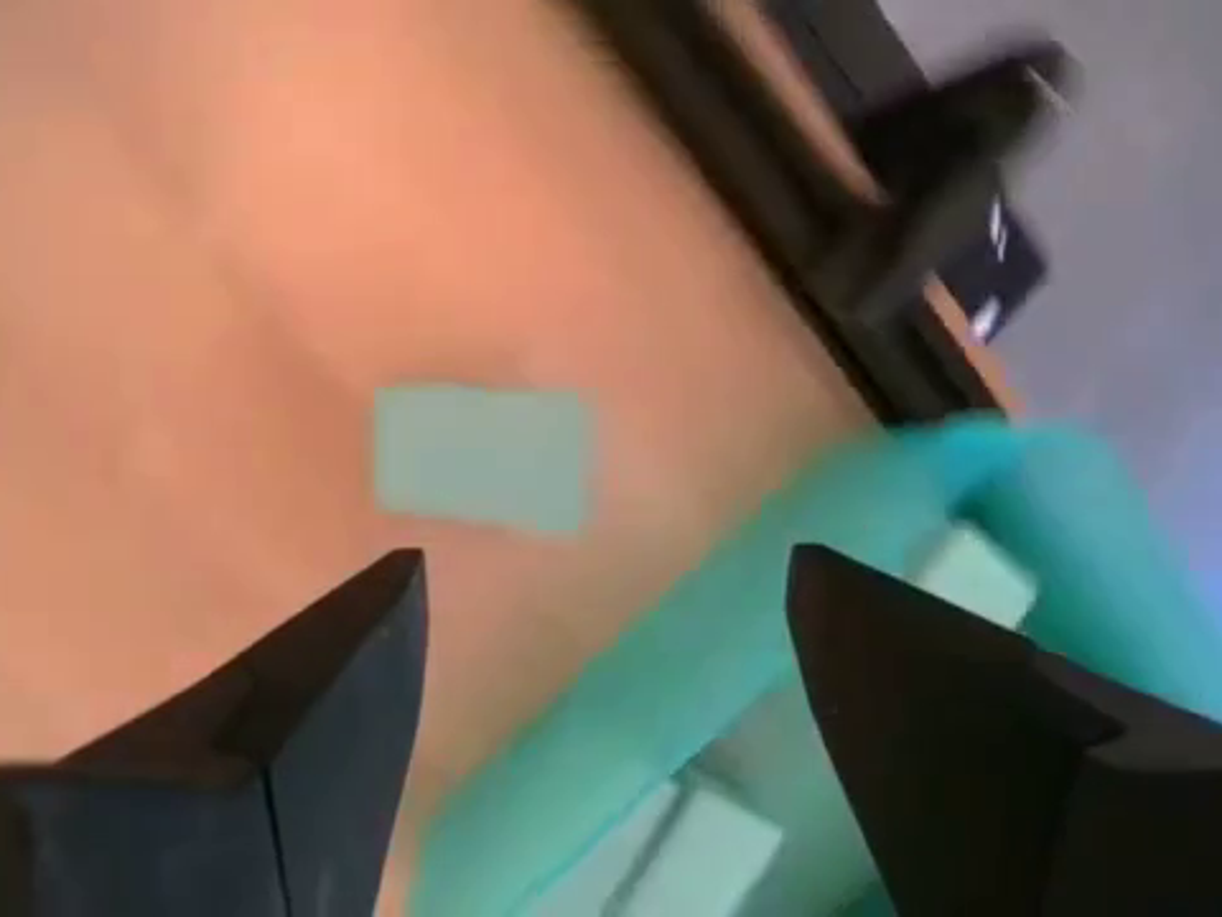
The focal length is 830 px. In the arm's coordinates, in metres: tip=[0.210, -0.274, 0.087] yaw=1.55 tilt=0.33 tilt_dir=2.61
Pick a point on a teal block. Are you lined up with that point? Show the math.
Teal block: pixel (482, 454)
Going straight down, the gripper lands at: (511, 510)
Offset right in the picture ≈ -0.007 m
Offset up in the picture ≈ 0.014 m
Picture right, in the arm's axes = (cos(yaw), sin(yaw)) = (cos(1.55), sin(1.55)) = (0.021, 1.000)
Picture up, in the arm's axes = (-sin(yaw), cos(yaw)) = (-1.000, 0.021)
Move = offset right × picture right + offset up × picture up = -0.007 × (0.021, 1.000) + 0.014 × (-1.000, 0.021) = (-0.014, -0.007) m
Target = tip + move = (0.210, -0.274) + (-0.014, -0.007) = (0.196, -0.281) m
Length of the move = √((-0.014)² + (-0.007)²) = 0.016 m
Lined up (within 0.02 m)? 0.016 < 0.02, so yes
